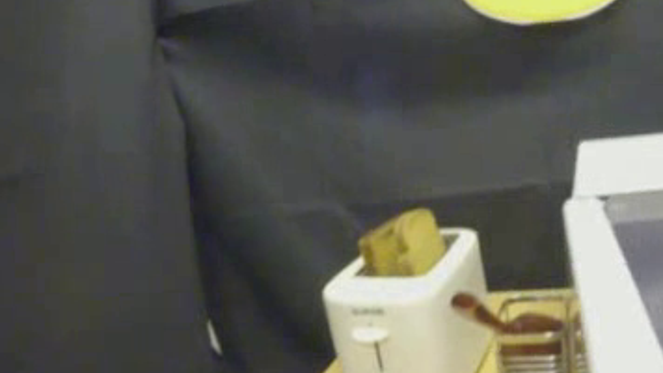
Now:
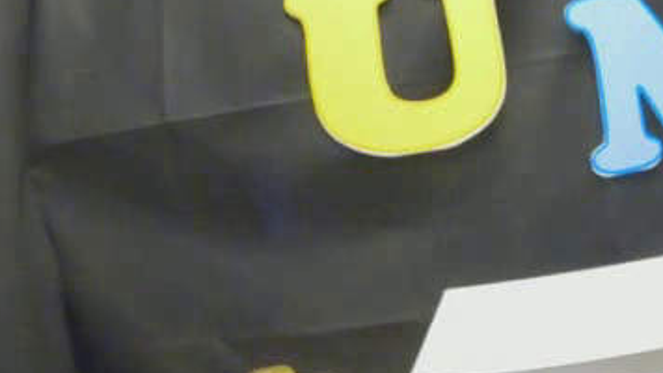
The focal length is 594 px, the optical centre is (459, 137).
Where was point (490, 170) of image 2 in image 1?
[612, 47]
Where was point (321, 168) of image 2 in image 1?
[453, 37]
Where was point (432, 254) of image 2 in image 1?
[557, 122]
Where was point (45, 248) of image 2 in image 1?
[172, 115]
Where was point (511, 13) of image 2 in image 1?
out of view
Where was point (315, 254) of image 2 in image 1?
[447, 118]
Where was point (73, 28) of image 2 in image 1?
out of view
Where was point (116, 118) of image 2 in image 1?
out of view
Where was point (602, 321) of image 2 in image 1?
out of view
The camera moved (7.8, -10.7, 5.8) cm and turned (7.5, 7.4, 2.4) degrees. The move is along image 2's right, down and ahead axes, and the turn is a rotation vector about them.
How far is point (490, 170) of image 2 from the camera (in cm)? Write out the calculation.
Match in image 1: (612, 47)
Lens distortion: too large to triangulate
Depth ≈ 87.6 cm
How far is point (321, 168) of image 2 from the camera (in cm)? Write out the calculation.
Match in image 1: (453, 37)
Lens distortion: too large to triangulate
Depth ≈ 86.0 cm
